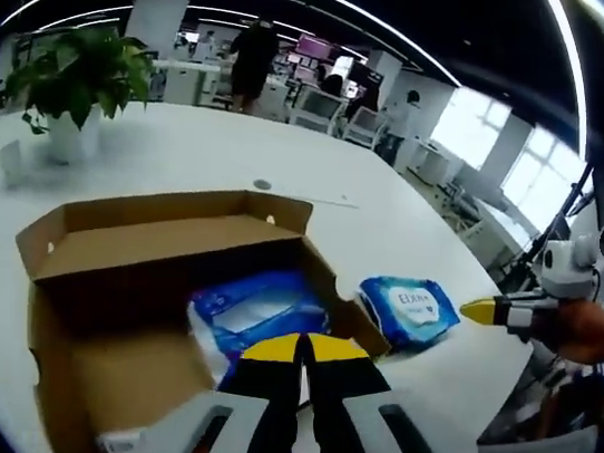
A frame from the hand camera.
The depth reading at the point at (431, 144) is 4.827 meters.
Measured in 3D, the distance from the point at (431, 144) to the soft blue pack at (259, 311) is 5.970 meters.
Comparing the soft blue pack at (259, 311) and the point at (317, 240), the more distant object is the point at (317, 240).
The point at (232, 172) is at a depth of 0.498 meters.
